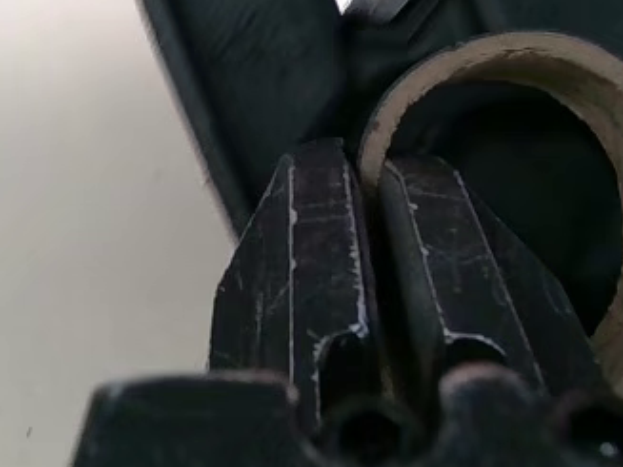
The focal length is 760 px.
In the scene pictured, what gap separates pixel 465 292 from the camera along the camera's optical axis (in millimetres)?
72

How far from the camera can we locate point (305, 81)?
0.347ft

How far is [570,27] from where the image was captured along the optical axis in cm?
10.7

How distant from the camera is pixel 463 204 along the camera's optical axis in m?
0.099

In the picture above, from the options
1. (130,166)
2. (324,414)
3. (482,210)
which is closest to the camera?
(324,414)

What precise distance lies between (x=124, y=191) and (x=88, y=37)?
0.095ft

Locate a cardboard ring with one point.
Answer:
(602, 212)

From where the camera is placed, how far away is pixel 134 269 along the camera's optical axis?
13.2 cm

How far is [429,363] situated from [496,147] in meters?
0.056

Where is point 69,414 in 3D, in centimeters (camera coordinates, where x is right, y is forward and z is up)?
(-4.2, 13.4, -3.1)

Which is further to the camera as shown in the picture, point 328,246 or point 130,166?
point 130,166

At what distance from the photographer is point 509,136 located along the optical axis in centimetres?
11.5

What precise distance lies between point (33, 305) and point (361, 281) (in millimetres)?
83

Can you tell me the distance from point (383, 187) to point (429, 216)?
0.60 inches

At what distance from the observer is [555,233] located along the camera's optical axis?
0.362 ft

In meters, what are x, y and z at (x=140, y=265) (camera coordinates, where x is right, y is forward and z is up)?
(-0.030, 0.132, -0.005)

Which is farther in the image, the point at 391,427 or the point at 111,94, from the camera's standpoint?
the point at 111,94

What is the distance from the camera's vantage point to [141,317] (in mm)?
132
